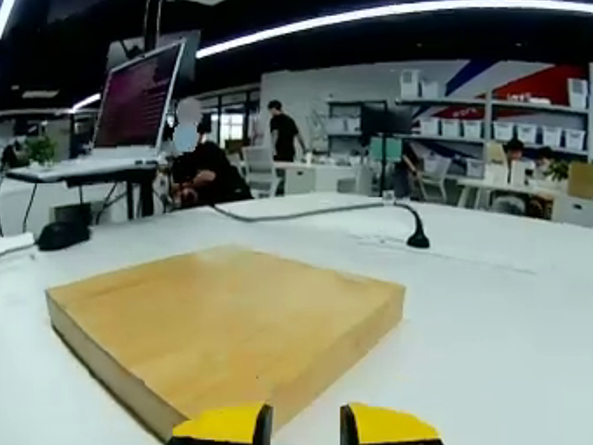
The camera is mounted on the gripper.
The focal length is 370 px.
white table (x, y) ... [574, 377]
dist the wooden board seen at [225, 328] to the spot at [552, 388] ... 214 millimetres
